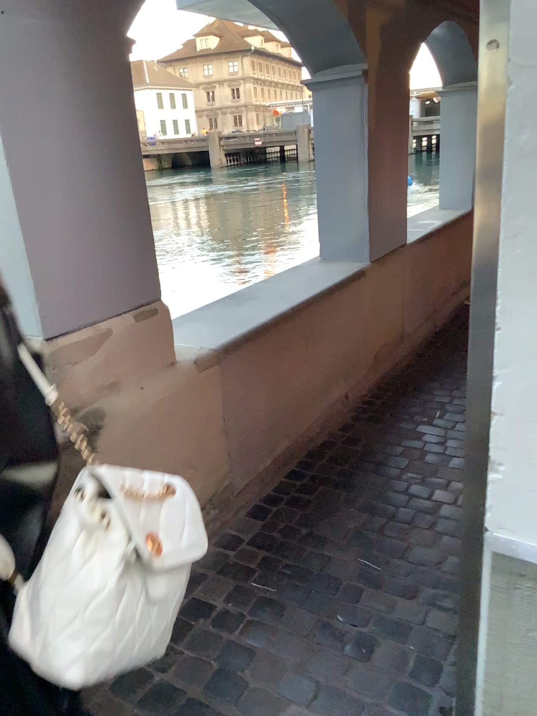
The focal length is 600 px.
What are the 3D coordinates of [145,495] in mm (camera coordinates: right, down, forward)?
(-167, 198, 815)

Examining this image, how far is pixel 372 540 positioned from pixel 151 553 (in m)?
1.48

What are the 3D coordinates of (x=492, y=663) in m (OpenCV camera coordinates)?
(0.41, 0.57, 1.08)

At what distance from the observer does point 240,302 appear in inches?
104

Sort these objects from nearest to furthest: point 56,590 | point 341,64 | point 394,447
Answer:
1. point 56,590
2. point 394,447
3. point 341,64

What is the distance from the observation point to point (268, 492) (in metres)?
2.44

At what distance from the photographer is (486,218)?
2.80 ft

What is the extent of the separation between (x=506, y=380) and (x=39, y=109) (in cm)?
125

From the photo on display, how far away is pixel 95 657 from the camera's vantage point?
0.69m

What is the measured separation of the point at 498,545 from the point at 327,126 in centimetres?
261

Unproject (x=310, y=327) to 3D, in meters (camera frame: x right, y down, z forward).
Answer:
(0.19, -0.10, 2.65)

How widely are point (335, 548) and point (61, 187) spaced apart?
1450mm

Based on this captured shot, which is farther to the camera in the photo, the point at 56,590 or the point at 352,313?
the point at 352,313

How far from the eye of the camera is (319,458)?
2670 mm

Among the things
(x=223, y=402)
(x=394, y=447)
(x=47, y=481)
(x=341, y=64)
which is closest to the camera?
(x=47, y=481)

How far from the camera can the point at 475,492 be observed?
38.4 inches

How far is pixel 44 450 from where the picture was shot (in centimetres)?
100

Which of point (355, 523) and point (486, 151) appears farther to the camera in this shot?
point (355, 523)

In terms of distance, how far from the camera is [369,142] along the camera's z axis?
10.0 feet

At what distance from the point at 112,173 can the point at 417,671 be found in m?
1.58

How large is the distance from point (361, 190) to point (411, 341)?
3.82ft

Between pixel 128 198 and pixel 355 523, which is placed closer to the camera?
pixel 128 198

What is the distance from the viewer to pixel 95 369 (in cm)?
170
